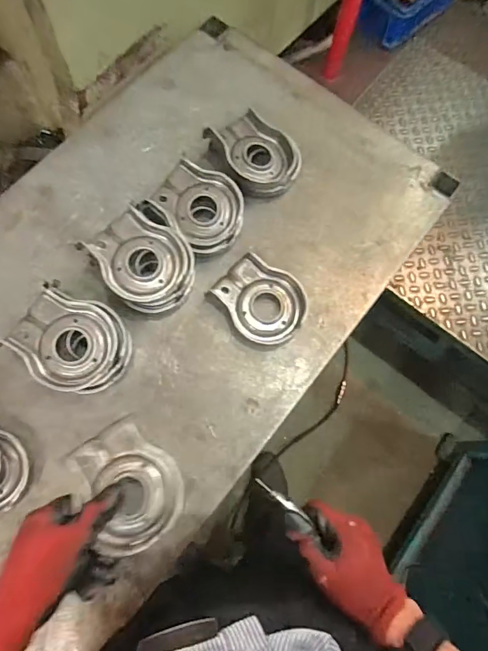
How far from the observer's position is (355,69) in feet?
4.028

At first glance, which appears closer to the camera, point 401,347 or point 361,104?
point 361,104

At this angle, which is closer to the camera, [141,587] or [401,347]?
[141,587]

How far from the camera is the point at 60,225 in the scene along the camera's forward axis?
592mm

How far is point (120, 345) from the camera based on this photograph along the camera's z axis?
1.656ft

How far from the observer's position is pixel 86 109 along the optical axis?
0.709m

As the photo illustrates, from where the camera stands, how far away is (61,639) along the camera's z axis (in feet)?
1.485

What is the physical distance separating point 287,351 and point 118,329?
0.215 meters

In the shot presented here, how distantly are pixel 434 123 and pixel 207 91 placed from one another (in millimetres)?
839

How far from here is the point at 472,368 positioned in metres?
1.206

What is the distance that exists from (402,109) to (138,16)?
78.4 cm

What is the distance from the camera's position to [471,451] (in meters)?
1.120

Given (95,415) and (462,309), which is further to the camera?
(462,309)

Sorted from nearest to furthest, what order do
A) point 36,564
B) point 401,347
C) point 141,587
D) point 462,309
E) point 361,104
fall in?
point 36,564 → point 141,587 → point 462,309 → point 361,104 → point 401,347

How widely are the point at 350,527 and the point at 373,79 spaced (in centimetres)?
125.0

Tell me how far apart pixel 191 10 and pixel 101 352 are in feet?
2.449

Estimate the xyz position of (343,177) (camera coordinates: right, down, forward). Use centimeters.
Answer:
(14.9, -22.1, 62.8)

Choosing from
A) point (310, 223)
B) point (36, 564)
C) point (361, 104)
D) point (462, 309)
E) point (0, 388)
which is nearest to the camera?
point (36, 564)

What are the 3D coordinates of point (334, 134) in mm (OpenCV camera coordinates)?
(138, -290, 640)

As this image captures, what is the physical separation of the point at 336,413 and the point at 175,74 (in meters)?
0.992

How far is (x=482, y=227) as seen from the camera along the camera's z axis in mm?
1108

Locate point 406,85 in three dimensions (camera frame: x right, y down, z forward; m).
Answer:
(0.481, -0.707, 1.243)

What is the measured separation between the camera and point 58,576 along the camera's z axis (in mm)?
354
